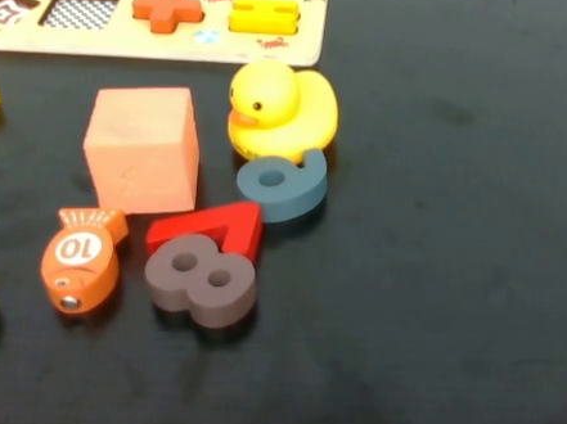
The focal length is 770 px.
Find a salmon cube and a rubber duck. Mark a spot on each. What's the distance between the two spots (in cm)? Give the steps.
Salmon cube: at (143, 149), depth ≈ 29.0 cm
Rubber duck: at (283, 109), depth ≈ 31.8 cm
Difference in the image plane ≈ 5.0 cm
Depth difference = 31.8 - 29.0 = 2.8 cm
Straight-line distance = √(difference in the image plane² + depth difference²) = √(5.0² + 2.8²) = 5.7 cm
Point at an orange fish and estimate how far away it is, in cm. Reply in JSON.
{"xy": [82, 258], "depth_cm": 27.4}
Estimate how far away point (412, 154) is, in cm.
34.7
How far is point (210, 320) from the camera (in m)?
0.264
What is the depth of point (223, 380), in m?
0.252
